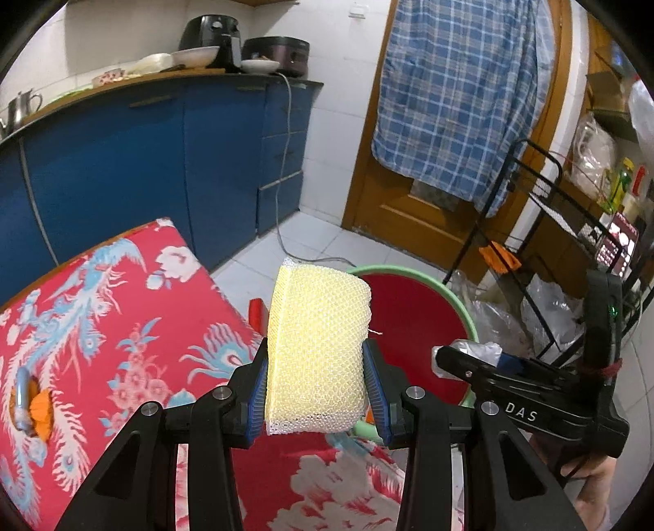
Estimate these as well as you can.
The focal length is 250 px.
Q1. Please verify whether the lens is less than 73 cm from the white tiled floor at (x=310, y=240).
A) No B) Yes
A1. A)

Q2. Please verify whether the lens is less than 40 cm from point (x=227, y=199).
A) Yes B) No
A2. B)

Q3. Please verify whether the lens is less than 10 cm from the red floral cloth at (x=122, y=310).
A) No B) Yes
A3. A)

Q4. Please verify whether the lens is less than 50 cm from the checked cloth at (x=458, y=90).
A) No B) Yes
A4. A)

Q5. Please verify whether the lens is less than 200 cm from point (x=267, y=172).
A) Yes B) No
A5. A)

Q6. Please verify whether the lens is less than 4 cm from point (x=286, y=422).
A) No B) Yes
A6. A)

